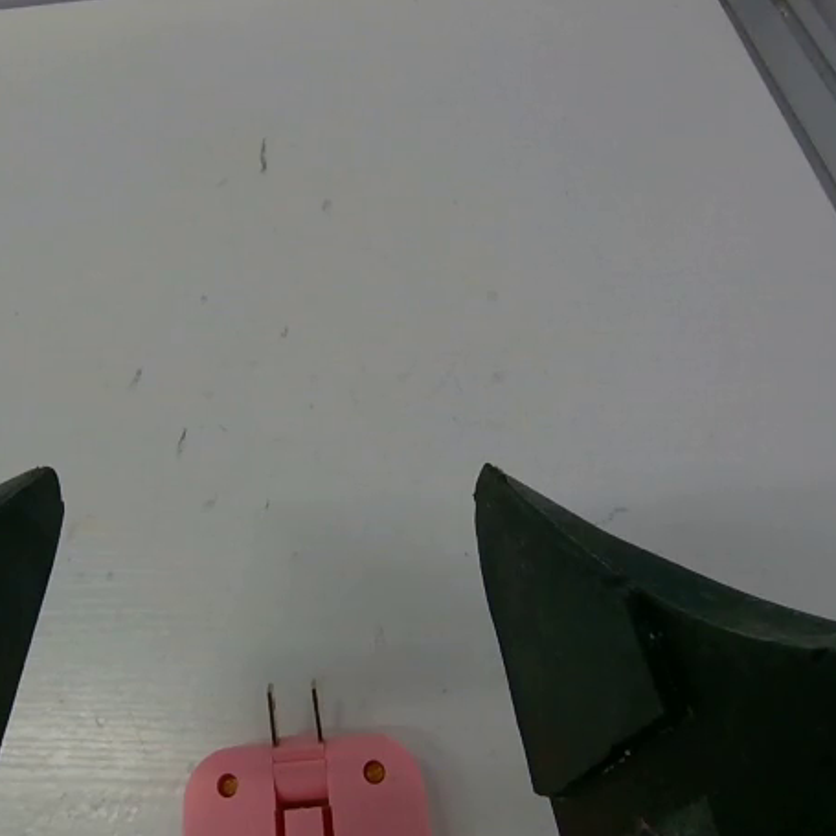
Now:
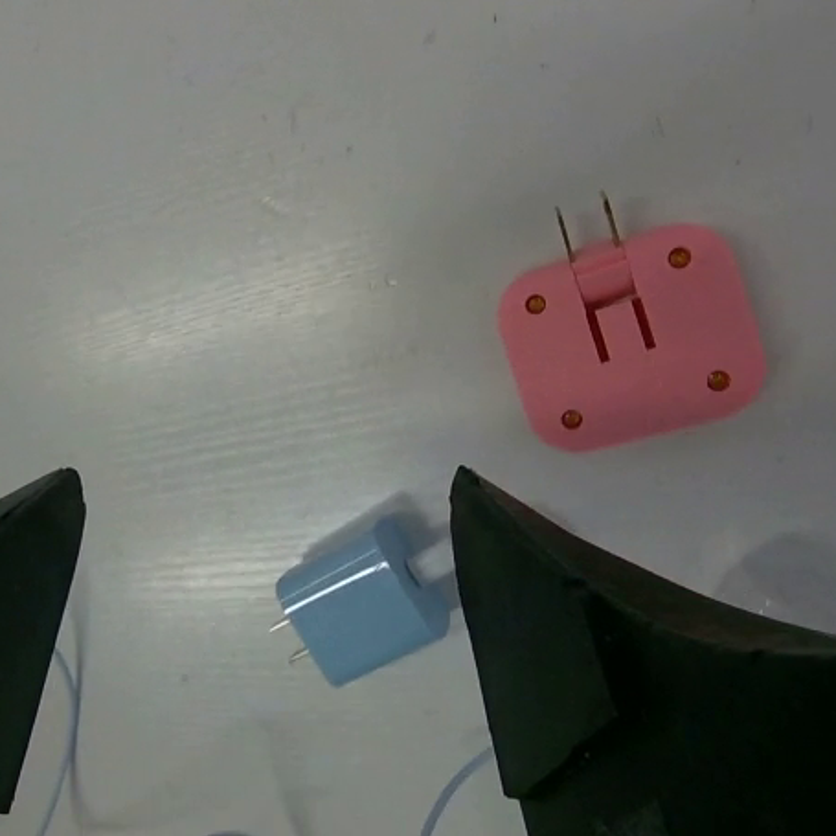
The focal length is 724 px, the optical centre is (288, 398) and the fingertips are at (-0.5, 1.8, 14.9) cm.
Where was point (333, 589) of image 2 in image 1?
out of view
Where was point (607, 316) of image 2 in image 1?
[294, 820]
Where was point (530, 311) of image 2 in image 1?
[221, 792]
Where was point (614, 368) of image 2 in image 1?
out of view
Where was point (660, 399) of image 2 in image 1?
out of view
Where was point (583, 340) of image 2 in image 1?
out of view
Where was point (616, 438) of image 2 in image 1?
out of view
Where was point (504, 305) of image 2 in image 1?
[196, 778]
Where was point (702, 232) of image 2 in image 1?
[400, 750]
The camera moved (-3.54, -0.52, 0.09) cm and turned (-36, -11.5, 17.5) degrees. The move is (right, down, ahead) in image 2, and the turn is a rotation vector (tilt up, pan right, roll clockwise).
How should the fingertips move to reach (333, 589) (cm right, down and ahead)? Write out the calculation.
Match in image 1: out of view, so can't triangulate
Depth by eye: about 23.6 cm
Right of the camera = (x - centre x) * depth / focal length = (333 - 288) * 23.6 / 724 = 1.5 cm
Down from the camera = (y - centre y) * depth / focal length = (589 - 398) * 23.6 / 724 = 6.2 cm
Offset = (right, down, depth) - fingertips = (1.5, 6.2, 23.6) - (-0.5, 1.8, 14.9) = (2.0, 4.4, 8.7) cm
Would closing now pinch that exact spot? no
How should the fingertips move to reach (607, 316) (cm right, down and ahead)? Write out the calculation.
Match in image 1: (294, 820)
Lens distortion: small
With the camera's turn undone = (294, 820) rotated by (36, 11.5, -17.5) degrees = (482, 294)
Parallax in x = 482 - 607 = -125 px
Pixels from centre = 482 - 288 = 194 px
Depth = (focal length * move right - pixels from centre * move ahead) / parallax = (724 * (-3.54) - 194 * 0.09) / (-125) = (-2562.96 - 17.46) / (-125) = -2580.42 / (-125) = 20.6 cm
Right of the camera = (x - centre x) * depth / focal length = (607 - 288) * 20.6 / 724 = 9.1 cm
Down from the camera = (y - centre y) * depth / focal length = (316 - 398) * 20.6 / 724 = -2.3 cm
Offset = (right, down, depth) - fingertips = (9.1, -2.3, 20.6) - (-0.5, 1.8, 14.9) = (9.6, -4.1, 5.7) cm
Would closing now pinch that exact spot? no
